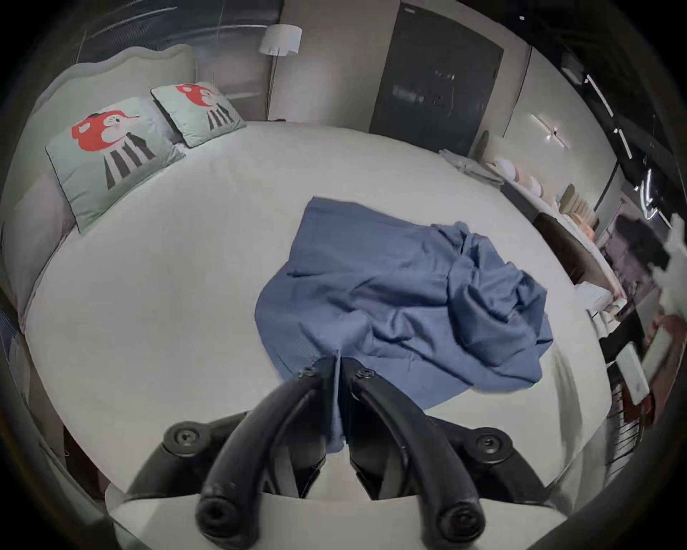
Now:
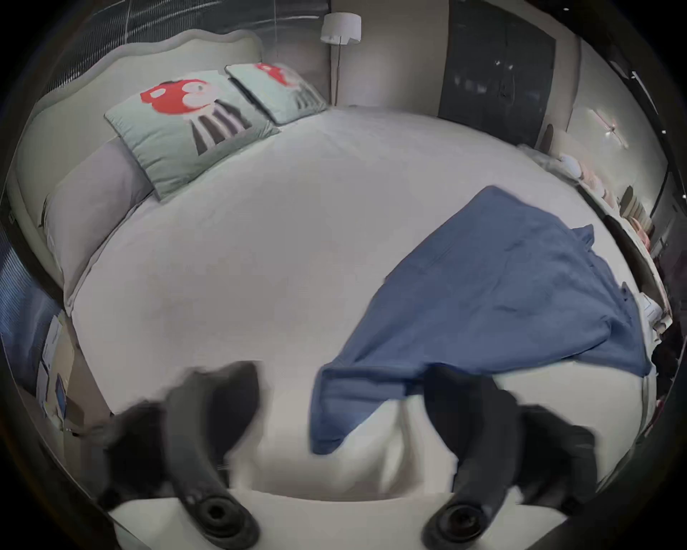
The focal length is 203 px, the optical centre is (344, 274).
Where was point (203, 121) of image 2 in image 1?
[114, 156]
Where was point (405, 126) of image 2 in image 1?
[305, 141]
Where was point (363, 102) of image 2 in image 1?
[297, 114]
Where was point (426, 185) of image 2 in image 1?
[270, 206]
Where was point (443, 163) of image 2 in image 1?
[311, 178]
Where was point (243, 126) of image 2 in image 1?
[147, 157]
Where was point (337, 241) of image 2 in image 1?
[166, 271]
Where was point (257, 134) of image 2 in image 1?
[160, 162]
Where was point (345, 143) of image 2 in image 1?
[226, 167]
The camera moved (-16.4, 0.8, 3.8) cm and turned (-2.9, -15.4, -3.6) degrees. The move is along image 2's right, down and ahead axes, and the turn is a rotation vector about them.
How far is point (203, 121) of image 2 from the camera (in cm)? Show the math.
Same point in image 1: (114, 156)
Lens distortion: too large to triangulate
Depth: about 31.1 cm
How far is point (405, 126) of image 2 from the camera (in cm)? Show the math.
Same point in image 1: (305, 141)
Lens distortion: too large to triangulate
Depth: about 59.0 cm
